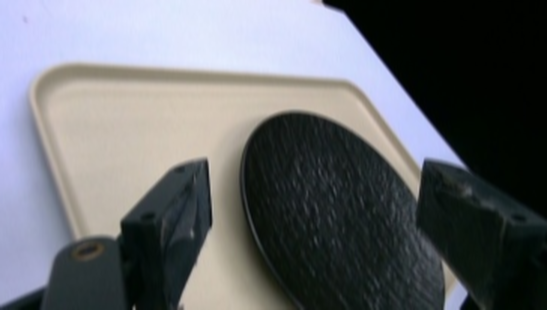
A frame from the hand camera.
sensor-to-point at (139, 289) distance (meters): 0.07
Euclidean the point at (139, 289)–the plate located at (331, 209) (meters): 0.22
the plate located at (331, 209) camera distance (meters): 0.27
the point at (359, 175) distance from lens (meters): 0.32
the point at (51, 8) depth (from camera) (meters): 0.24
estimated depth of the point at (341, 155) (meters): 0.32
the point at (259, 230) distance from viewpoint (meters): 0.20
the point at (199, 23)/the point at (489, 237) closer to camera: point at (489, 237)
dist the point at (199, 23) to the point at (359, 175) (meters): 0.23
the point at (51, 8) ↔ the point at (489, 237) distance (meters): 0.30
